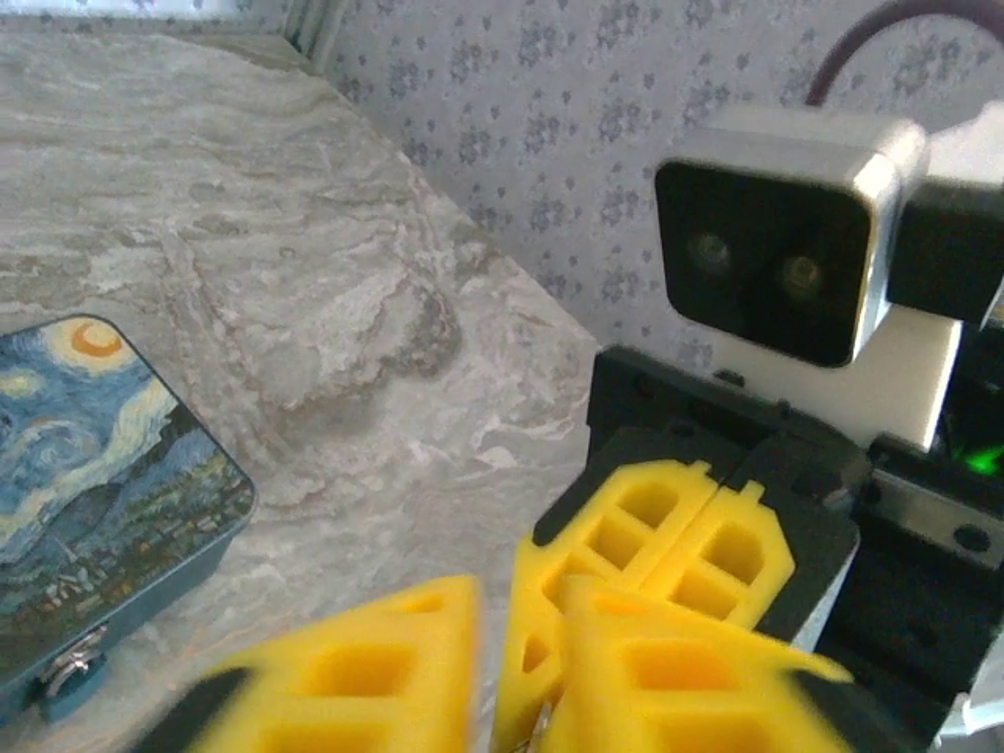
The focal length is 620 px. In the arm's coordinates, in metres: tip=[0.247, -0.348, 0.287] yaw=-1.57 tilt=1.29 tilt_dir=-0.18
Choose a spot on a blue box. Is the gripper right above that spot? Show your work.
Blue box: pixel (94, 455)
Where the gripper would land: below the image
Gap right in the image ~ -0.094 m
Gap up in the image ~ 0.117 m
Image right, in the arm's axes = (cos(yaw), sin(yaw)) = (cos(-1.57), sin(-1.57)) = (0.001, -1.000)
Image up, in the arm's axes = (-sin(yaw), cos(yaw)) = (1.000, 0.001)
Move = gap right * image right + gap up * image up = -0.094 * (0.001, -1.000) + 0.117 * (1.000, 0.001) = (0.117, 0.094) m
New position = tip + move = (0.247, -0.348) + (0.117, 0.094) = (0.364, -0.254) m
Distance to move = sqrt(0.117**2 + 0.094**2) = 0.150 m
Lined up (within 0.02 m)? 0.150 >= 0.02, so no
